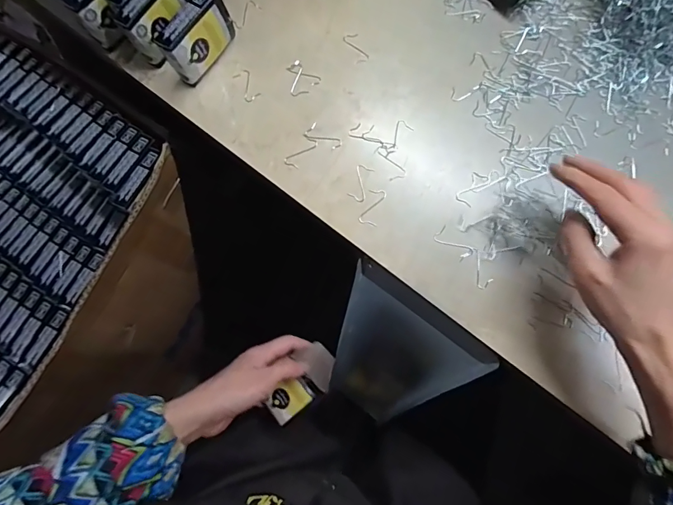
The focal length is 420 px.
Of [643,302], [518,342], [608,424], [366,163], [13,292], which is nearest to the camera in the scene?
[643,302]

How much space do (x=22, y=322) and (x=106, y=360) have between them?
0.098m

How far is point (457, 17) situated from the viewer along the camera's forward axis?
1.347ft

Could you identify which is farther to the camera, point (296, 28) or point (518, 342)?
point (296, 28)

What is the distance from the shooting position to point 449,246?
0.364 m

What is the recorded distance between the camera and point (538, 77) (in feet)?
1.285

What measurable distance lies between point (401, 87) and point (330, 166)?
109mm

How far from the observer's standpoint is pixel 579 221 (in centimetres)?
29.0

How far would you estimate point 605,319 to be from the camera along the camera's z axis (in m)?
0.267

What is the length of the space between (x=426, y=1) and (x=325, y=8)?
0.347 ft

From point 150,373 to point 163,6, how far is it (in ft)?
1.628

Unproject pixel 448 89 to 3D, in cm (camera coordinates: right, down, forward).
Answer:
(11.1, -16.2, 39.6)

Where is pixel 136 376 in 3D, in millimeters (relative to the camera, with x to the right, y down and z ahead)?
(-280, 172, 610)

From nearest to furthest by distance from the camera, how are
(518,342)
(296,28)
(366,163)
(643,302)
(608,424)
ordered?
(643,302) < (608,424) < (518,342) < (366,163) < (296,28)

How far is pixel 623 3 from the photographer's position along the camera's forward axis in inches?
14.69

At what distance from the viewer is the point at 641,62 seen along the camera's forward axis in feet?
1.241

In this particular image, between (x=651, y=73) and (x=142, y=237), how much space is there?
0.546 m

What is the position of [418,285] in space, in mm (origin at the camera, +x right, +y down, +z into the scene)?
(71, 27, 359)

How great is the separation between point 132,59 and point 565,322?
0.483 m

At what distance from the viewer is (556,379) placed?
0.326 m

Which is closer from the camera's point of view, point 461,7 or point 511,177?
point 511,177

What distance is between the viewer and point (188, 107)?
404mm
